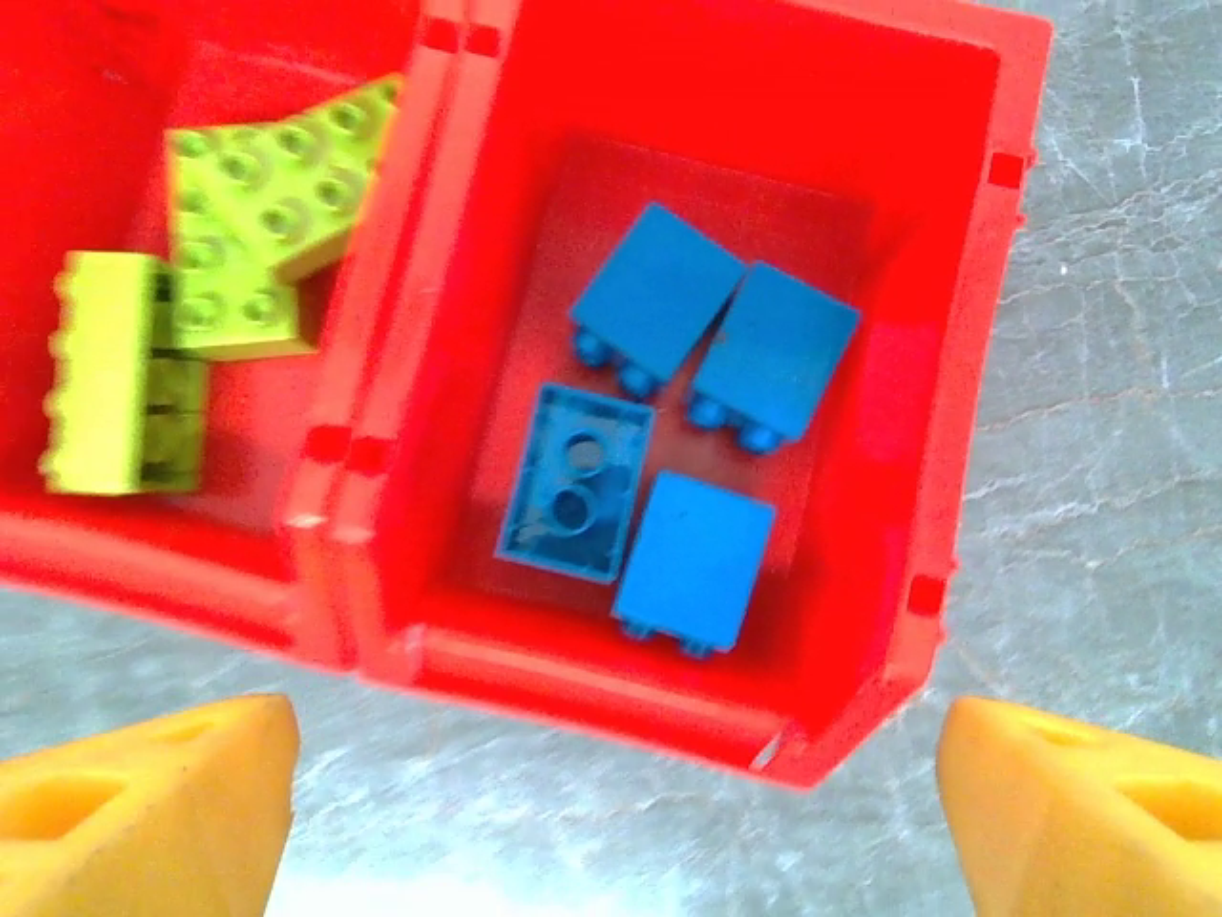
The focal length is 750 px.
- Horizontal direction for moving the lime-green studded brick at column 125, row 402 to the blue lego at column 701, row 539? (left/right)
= right
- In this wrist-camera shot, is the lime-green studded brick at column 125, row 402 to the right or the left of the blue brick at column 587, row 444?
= left
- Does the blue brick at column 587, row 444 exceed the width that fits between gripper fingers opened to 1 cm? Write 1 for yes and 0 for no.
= 1
